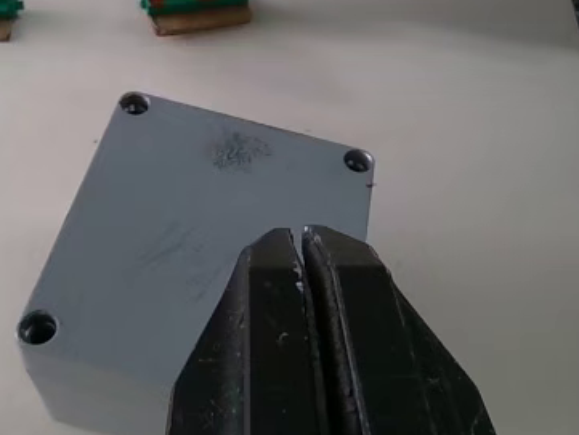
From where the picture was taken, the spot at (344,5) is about twenty-nine centimetres away.
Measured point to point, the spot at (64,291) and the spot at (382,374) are nine centimetres apart.
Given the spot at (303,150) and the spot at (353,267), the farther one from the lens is the spot at (303,150).
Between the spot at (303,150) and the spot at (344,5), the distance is fourteen centimetres.
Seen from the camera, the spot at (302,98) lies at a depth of twenty-six centimetres.
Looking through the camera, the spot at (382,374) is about six centimetres away.
